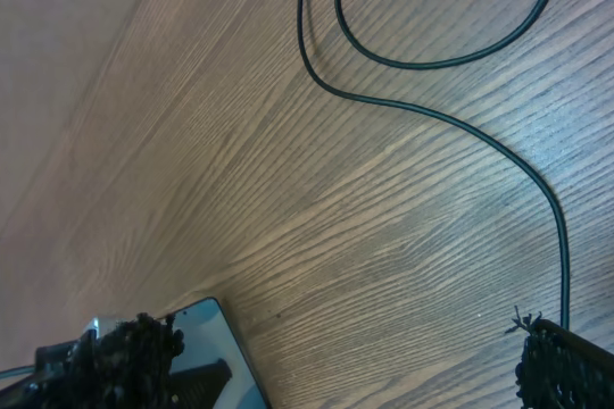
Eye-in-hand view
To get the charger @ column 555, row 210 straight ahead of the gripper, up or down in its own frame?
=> down
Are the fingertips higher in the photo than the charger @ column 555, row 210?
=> no
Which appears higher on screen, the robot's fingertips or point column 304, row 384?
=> the robot's fingertips
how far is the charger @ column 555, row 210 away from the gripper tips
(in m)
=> 0.190
